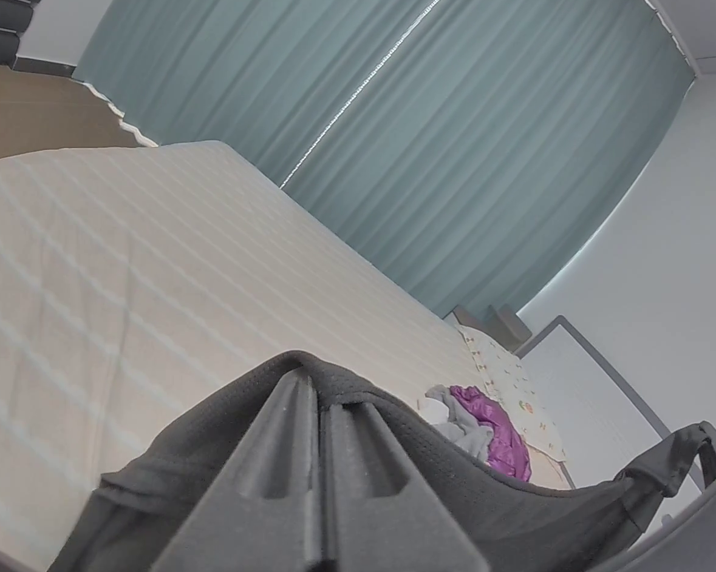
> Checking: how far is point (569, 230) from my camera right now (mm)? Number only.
1807
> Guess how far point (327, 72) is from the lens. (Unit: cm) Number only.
136.1
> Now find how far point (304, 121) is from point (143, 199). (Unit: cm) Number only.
115.2
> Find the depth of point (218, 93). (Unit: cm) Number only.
139.0
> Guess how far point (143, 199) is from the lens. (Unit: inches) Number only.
22.5
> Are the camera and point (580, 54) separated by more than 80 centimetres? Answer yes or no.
Yes
